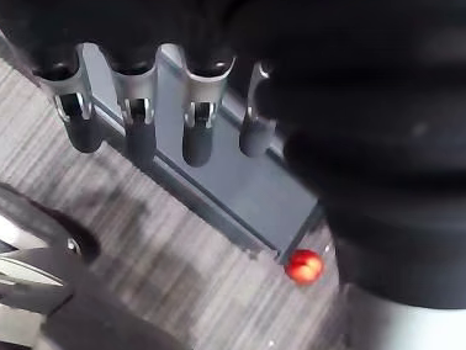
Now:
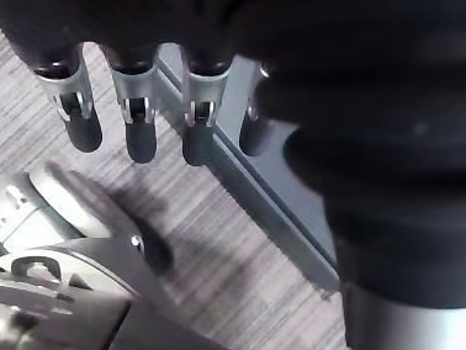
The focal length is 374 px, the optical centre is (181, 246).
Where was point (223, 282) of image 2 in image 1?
[154, 260]
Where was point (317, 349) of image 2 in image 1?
[253, 306]
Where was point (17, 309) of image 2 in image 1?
moved
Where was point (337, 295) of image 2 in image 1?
[264, 252]
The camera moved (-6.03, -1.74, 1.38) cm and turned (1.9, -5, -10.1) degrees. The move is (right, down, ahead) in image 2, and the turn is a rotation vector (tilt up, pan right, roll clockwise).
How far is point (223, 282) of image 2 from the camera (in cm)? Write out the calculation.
Same point in image 1: (154, 260)
Lens distortion: small
With the camera's turn undone = (154, 260) rotated by (-1.9, 5, 10.1) degrees = (183, 270)
Parallax in x = 183 − 223 = -40 px
Pixels from centre = 183 − 181 = 2 px
Depth = (focal length × move right − pixels from centre × move ahead) ÷ parallax = (374 × (-6.03) − 2 × 1.38) ÷ (-40) = (-2255.22 − 2.76) ÷ (-40) = -2257.98 ÷ (-40) = 56.4 cm
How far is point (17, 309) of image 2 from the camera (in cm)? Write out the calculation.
Same point in image 1: it moved, so can't triangulate
Depth ≈ 12.8 cm
